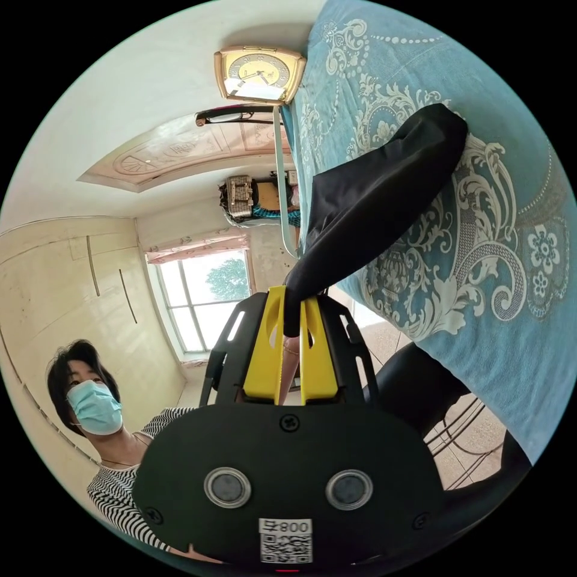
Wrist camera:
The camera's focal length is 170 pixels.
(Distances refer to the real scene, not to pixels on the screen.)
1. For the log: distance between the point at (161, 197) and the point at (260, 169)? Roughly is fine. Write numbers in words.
one hundred thirty-nine centimetres
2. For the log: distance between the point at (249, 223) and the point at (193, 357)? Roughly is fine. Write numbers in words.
two hundred ninety-eight centimetres
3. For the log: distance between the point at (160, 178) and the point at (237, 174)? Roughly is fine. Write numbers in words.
eighty-four centimetres
